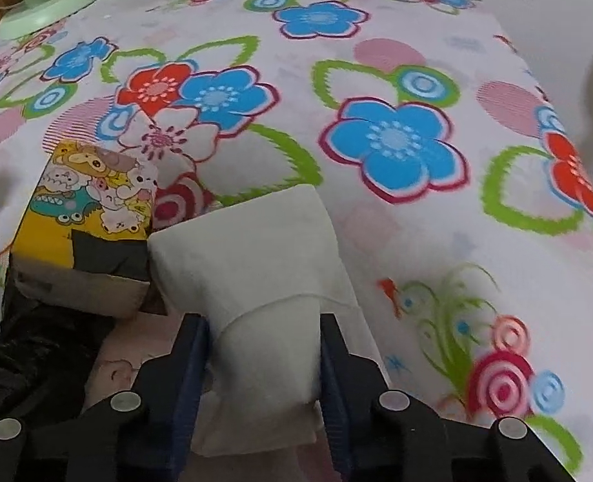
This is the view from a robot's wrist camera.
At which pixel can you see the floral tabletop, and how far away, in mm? x=390, y=55, 263 mm
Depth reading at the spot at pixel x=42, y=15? Somewhere near 370 mm.
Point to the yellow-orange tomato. There isn't a yellow-orange tomato in this view.
